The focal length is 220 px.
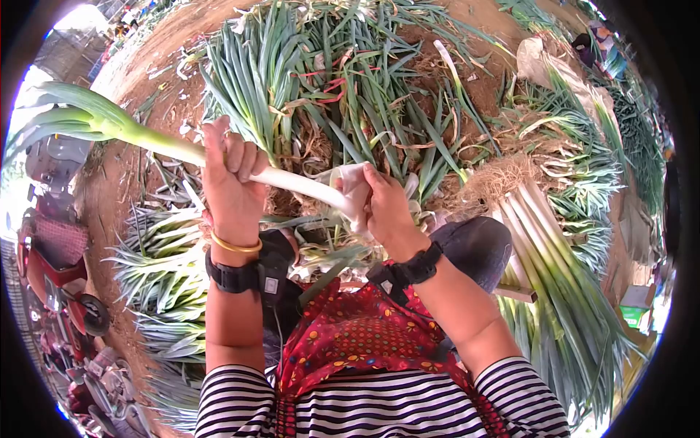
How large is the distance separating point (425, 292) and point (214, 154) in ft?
0.975

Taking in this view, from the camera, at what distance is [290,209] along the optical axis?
801 mm

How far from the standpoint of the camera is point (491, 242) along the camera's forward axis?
355mm

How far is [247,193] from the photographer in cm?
23.4

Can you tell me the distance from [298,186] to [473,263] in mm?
345

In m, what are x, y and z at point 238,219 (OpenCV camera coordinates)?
(-0.110, 0.006, 0.222)

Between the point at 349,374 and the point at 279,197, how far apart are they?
2.176ft

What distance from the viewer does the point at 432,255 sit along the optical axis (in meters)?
0.270

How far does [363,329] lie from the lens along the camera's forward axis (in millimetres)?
351

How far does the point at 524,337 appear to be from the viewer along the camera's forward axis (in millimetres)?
368

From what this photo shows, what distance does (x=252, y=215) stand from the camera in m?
0.240

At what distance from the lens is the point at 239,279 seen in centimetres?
23.6

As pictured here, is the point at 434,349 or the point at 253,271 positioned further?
the point at 434,349

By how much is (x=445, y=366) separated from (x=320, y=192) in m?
0.284

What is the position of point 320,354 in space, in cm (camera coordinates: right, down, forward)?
(-3.3, 23.2, 31.4)

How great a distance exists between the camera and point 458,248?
16.28 inches

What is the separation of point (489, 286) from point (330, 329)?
0.313 meters

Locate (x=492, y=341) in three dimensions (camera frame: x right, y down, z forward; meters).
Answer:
(0.199, 0.169, 0.207)

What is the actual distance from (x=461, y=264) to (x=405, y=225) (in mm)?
212
